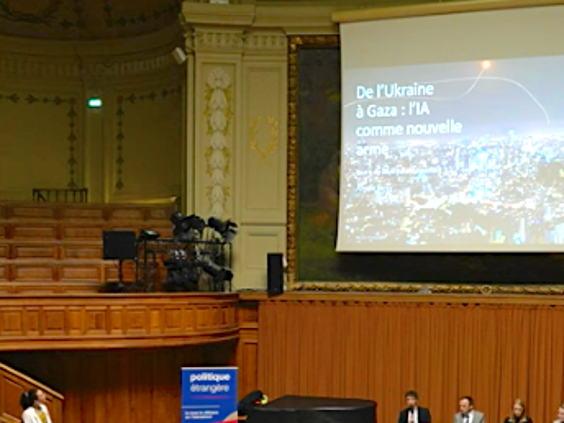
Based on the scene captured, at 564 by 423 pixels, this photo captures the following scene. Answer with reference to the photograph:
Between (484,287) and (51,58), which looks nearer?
(484,287)

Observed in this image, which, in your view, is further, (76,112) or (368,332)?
(76,112)

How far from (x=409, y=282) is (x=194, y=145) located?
4144 millimetres

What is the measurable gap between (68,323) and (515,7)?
794 centimetres

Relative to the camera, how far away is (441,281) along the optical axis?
13.5m

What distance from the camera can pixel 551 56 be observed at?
12929mm

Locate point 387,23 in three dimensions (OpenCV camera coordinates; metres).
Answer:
(1.67, -2.90, 13.92)

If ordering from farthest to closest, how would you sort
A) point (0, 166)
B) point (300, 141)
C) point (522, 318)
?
point (0, 166) > point (300, 141) > point (522, 318)

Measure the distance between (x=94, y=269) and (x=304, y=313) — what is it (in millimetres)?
3234

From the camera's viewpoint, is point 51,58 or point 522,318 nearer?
point 522,318

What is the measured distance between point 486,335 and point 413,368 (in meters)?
1.16

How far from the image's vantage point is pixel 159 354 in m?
13.6

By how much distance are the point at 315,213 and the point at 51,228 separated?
4.22 meters

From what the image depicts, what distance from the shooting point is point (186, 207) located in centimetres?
1458

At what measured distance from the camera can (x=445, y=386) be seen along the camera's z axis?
40.4ft

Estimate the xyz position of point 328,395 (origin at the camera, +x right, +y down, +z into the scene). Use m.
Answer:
(0.71, 2.75, 13.01)

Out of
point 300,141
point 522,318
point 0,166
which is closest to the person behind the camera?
point 522,318

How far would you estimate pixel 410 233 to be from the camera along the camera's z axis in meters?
13.5

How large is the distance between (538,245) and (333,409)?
4019mm

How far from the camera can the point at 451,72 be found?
44.1 feet

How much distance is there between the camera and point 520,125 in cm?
1292

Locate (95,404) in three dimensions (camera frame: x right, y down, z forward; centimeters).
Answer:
(-274, 288, 1319)

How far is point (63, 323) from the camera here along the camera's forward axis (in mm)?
12285
